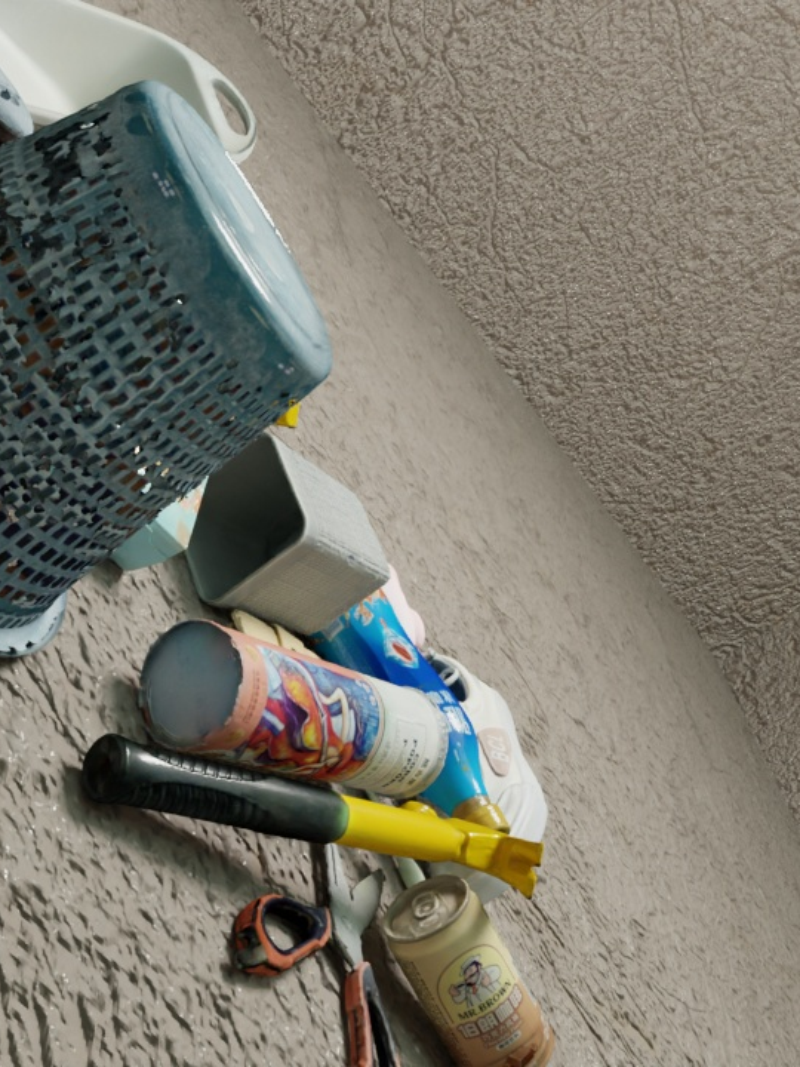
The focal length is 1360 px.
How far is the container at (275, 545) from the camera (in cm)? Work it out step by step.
Opposite edges: (213, 475), (374, 592)
Actual size across the line of sight: about 13.2 cm
Apparent size = sqrt((374 - 213)^2 + (592 - 475)^2) = 199 px
Depth = focal length * actual size / apparent size = 1360 * 13.2 / 199 = 90.2 cm
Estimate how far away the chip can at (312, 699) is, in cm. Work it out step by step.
Opposite edges: (141, 670), (448, 748)
Actual size across the line of sight: about 18.0 cm
Apparent size = sqrt((448 - 141)^2 + (748 - 670)^2) = 317 px
Depth = focal length * actual size / apparent size = 1360 * 18.0 / 317 = 77.2 cm
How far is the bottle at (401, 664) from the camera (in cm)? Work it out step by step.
Opposite edges: (348, 609), (504, 832)
Actual size across the line of sight: about 18.3 cm
Apparent size = sqrt((504 - 348)^2 + (832 - 609)^2) = 272 px
Depth = focal length * actual size / apparent size = 1360 * 18.3 / 272 = 91.5 cm
